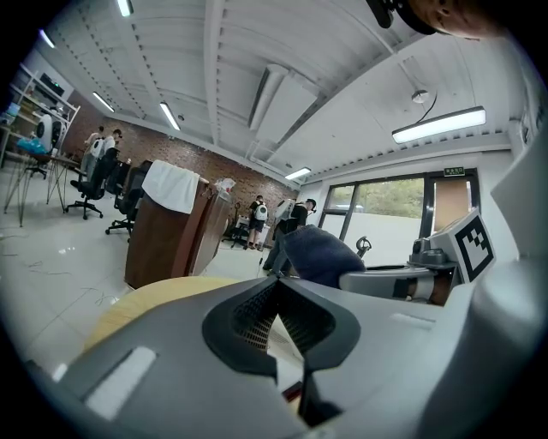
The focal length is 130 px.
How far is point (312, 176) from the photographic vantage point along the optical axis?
4.15m

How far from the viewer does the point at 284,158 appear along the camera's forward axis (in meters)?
3.62

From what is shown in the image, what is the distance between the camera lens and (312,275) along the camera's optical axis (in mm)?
140

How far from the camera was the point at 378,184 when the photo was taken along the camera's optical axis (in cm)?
237.2

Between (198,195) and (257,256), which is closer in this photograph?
(198,195)

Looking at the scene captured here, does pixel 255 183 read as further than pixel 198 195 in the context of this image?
Yes

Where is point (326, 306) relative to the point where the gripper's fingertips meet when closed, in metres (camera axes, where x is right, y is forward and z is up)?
(0.019, -0.054, 0.006)

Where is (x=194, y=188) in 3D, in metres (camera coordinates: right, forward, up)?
(-0.440, 0.635, 0.148)

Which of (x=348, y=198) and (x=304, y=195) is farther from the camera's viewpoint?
(x=304, y=195)

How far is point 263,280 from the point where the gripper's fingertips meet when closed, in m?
0.02

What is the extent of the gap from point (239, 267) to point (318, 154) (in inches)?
119.75

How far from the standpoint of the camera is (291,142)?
281.2 cm

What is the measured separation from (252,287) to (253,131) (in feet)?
11.31

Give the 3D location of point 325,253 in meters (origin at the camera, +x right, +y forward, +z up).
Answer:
(0.060, 0.142, -0.045)

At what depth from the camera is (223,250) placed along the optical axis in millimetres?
2589

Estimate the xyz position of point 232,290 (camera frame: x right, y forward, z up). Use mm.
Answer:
(-29, 77, -51)

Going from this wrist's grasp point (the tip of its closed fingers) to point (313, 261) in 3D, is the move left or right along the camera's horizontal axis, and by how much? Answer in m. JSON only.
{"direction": "right", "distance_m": 0.037}

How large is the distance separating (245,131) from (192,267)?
3.21 meters

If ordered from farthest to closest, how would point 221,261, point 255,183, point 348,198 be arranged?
point 255,183 → point 348,198 → point 221,261

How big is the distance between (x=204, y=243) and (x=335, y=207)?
3.30 m

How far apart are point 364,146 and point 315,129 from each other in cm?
99.8

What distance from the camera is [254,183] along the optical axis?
4.25 m

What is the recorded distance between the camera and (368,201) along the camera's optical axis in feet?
8.31

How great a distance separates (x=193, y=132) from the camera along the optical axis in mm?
3360

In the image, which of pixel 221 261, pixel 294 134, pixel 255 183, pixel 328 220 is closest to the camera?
pixel 221 261

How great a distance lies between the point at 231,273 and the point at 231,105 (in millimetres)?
3137

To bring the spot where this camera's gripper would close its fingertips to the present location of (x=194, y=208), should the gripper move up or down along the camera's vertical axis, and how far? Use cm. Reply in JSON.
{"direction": "up", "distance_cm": 9.2}
